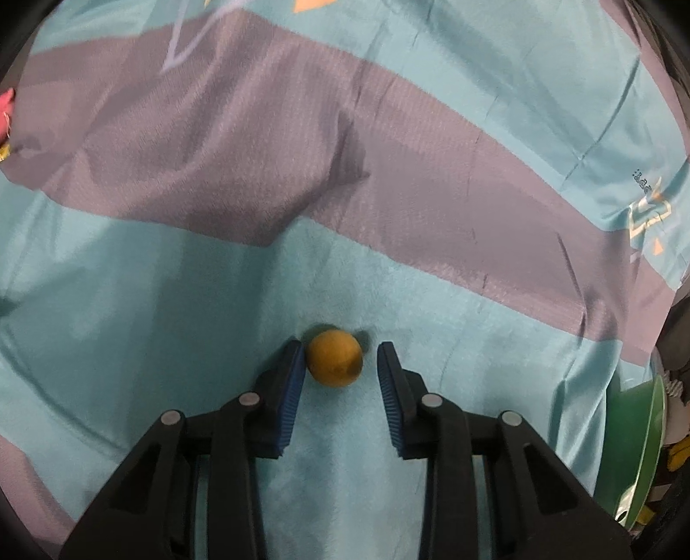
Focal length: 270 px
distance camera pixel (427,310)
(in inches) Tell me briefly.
Estimated at 5.3 in.
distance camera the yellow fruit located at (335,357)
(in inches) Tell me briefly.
Estimated at 4.3 in.
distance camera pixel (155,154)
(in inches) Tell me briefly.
Estimated at 5.1 in.
